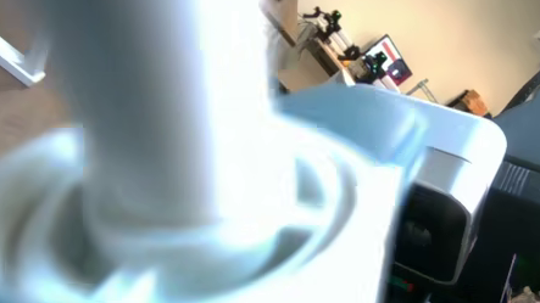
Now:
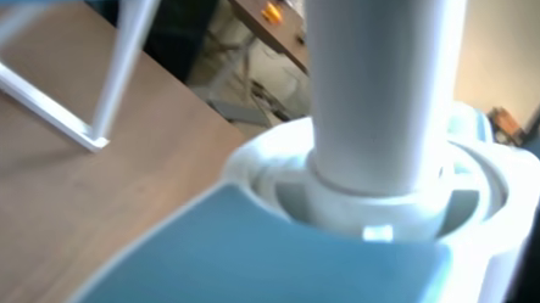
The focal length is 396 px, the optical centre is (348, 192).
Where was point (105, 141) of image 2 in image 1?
[42, 75]
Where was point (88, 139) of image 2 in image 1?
[24, 72]
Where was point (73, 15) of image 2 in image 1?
out of view
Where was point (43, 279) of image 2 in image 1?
out of view
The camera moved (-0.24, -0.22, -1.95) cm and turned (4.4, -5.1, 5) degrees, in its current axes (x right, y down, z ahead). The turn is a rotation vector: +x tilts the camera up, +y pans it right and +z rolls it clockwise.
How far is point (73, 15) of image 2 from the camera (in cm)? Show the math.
Match in image 1: out of view, so can't triangulate
Estimated depth ≈ 71.6 cm
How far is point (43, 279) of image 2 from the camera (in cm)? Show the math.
Match in image 1: out of view, so can't triangulate
Estimated depth ≈ 36.8 cm
